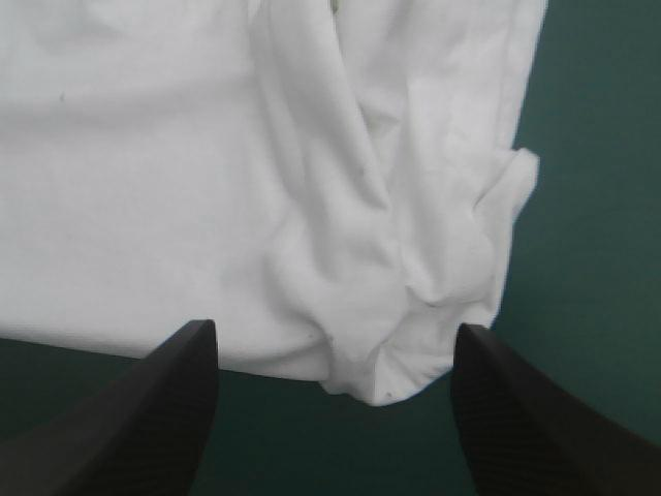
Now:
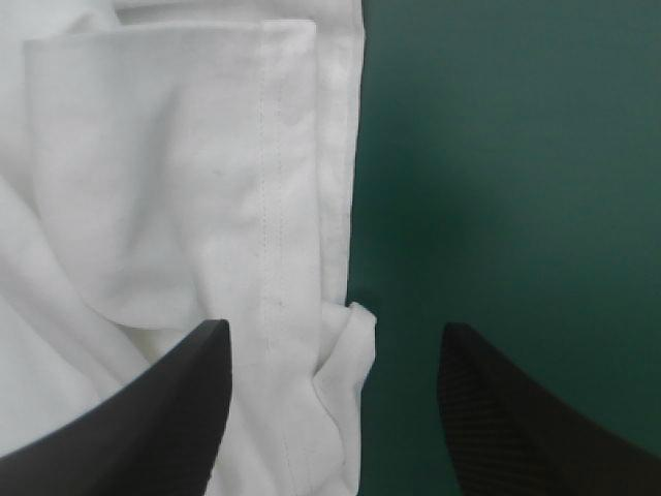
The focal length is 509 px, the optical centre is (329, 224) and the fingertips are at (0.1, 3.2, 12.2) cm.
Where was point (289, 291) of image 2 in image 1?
[471, 128]
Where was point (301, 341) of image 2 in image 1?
[473, 169]
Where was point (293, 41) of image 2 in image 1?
out of view
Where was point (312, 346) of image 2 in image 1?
[481, 176]
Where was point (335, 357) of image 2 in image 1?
[499, 187]
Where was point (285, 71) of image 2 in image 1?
out of view
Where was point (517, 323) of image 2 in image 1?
out of view
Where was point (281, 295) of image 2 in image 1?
[464, 127]
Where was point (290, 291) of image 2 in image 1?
[472, 129]
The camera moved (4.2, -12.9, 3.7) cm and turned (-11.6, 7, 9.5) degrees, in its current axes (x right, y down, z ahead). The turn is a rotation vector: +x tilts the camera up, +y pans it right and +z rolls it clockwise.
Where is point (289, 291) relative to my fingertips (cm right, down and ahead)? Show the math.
Match in image 1: (471, 128)
Lens distortion: small
With the camera's turn undone = (471, 128) rotated by (11.6, -7, -9.5) degrees = (386, 1)
Shift in y = 1 - 291 = -290 px
Pixels from centre = 1 - 224 = -223 px
Depth = (focal length × move down - pixels from centre × move ahead) / shift = (509 × (-12.9) - (-223) × 3.7) / (-290) = (-6566.1 - (-825.1)) / (-290) = -5741 / (-290) = 19.8 cm
Right of the camera = (x - centre x) × depth / focal length = (289 - 329) × 19.8 / 509 = -1.6 cm
Down from the camera = (y - centre y) × depth / focal length = (291 - 224) × 19.8 / 509 = 2.6 cm
From the fingertips = (right, down, depth) - fingertips = (-1.6, 2.6, 19.8) - (0.1, 3.2, 12.2) = (-1.7, -0.6, 7.6) cm
Is that point where the fingertips would close? no
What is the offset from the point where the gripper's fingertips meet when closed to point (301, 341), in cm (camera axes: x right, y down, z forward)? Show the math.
Match in image 1: (473, 169)
Lens distortion: small
With the camera's turn undone = (473, 169) rotated by (11.6, -7, -9.5) degrees = (393, 45)
Shift in y = 45 - 341 = -296 px
Pixels from centre = 45 - 224 = -179 px
Depth = (focal length × move down - pixels from centre × move ahead) / shift = (509 × (-12.9) - (-179) × 3.7) / (-296) = (-6566.1 - (-662.3)) / (-296) = -5903.8 / (-296) = 19.9 cm
Right of the camera = (x - centre x) × depth / focal length = (301 - 329) × 19.9 / 509 = -1.1 cm
Down from the camera = (y - centre y) × depth / focal length = (341 - 224) × 19.9 / 509 = 4.6 cm
From the fingertips = (right, down, depth) - fingertips = (-1.1, 4.6, 19.9) - (0.1, 3.2, 12.2) = (-1.2, 1.4, 7.7) cm
Is that point where the fingertips would close? no
